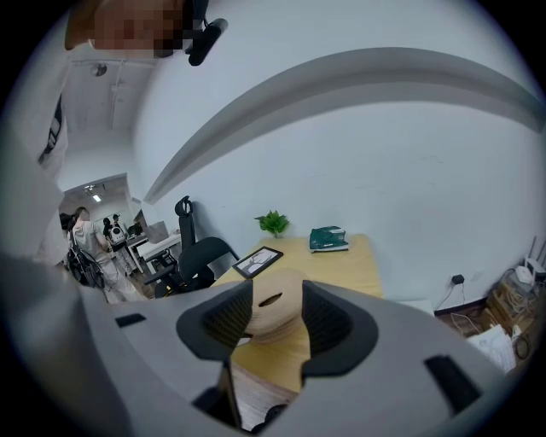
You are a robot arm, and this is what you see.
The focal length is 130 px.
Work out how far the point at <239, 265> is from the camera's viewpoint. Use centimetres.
~58.7 cm

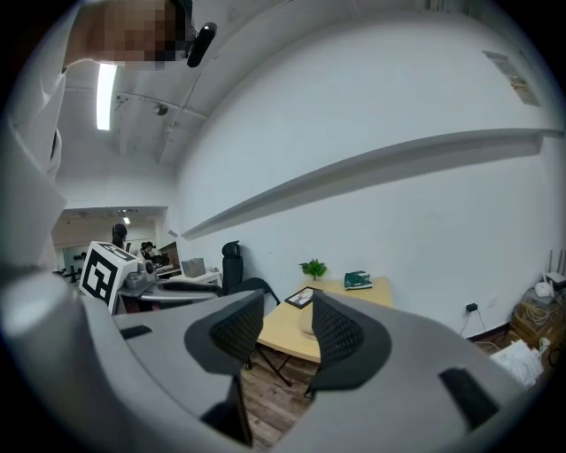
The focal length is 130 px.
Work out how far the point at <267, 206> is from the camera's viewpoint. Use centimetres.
~121.8 cm

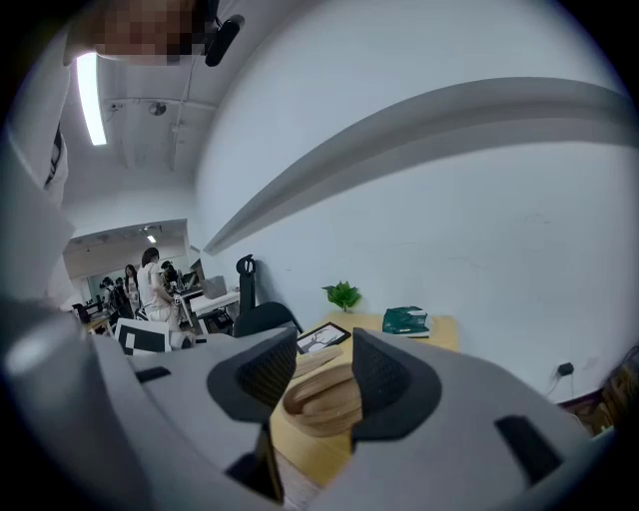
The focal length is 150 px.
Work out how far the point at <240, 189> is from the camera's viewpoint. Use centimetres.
~97.6 cm

